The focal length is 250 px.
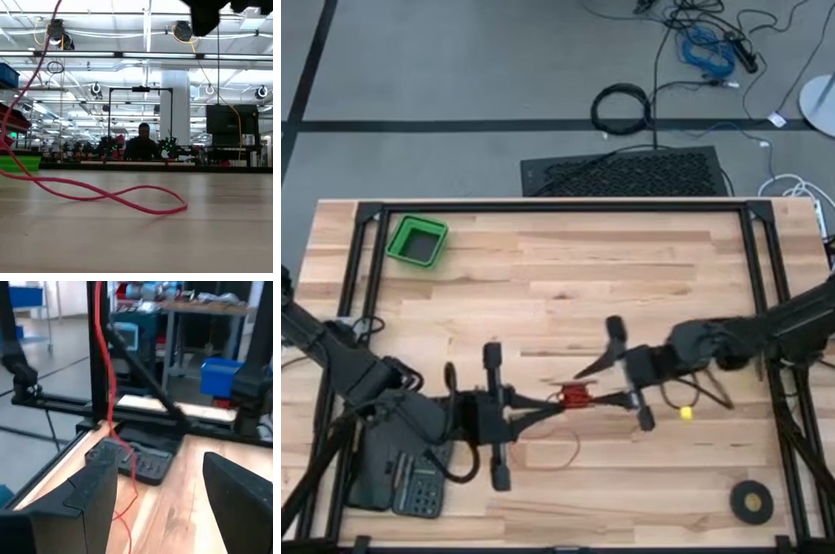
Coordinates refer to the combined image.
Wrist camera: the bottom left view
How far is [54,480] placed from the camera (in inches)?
17.04

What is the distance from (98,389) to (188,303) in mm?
1878

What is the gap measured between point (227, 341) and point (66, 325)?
13.285ft

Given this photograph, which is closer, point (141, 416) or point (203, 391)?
point (141, 416)

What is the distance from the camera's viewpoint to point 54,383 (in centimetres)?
301.9

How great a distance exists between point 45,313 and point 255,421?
17.787ft

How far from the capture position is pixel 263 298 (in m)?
0.445

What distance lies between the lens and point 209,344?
313.6cm

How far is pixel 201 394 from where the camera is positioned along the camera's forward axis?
274.4 centimetres

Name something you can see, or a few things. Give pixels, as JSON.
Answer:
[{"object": "cord", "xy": [111, 384]}]

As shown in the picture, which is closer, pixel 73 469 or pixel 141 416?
pixel 73 469

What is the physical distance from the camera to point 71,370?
3513 millimetres

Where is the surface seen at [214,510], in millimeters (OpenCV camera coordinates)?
(29, 35, 92)

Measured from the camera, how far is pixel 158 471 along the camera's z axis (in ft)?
1.438

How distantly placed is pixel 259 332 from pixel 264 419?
0.631ft

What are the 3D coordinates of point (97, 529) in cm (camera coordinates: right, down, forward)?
(-1.1, 3.3, 7.2)

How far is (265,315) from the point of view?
0.452 metres

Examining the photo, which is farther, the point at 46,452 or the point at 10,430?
the point at 10,430
